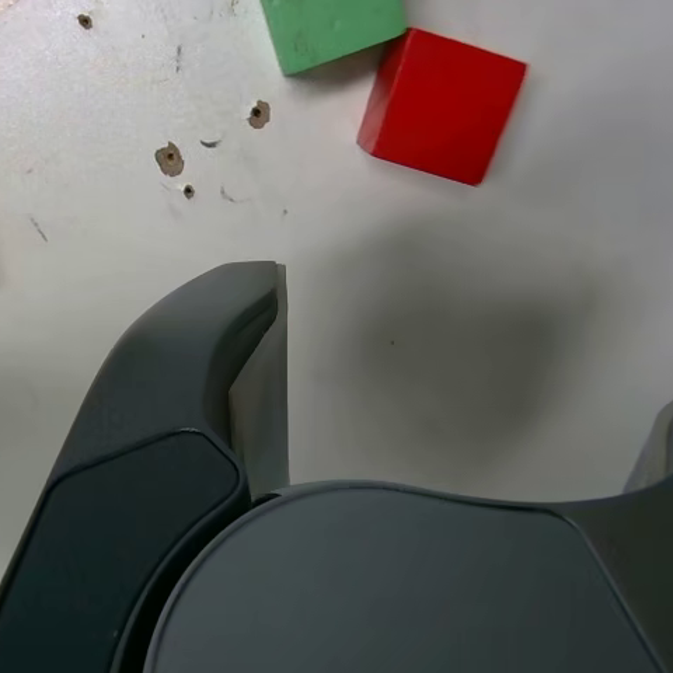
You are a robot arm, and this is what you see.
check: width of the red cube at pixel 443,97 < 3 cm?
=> no
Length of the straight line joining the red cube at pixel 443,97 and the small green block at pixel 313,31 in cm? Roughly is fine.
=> around 5 cm
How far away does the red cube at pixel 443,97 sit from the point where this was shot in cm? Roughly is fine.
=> around 19 cm
